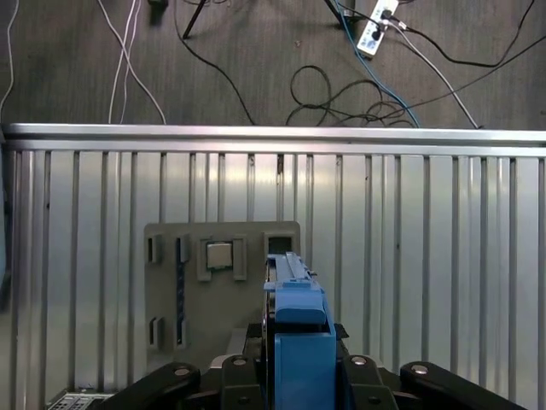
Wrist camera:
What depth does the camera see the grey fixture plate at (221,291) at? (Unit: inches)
17.7 in from the camera.

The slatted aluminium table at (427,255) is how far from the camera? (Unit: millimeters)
Around 461 mm.

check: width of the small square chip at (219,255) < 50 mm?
yes

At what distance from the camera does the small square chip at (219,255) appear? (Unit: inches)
The camera is 17.4 in from the small square chip at (219,255).

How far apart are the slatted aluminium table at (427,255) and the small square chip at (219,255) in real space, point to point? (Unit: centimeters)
Just about 28.2 cm.

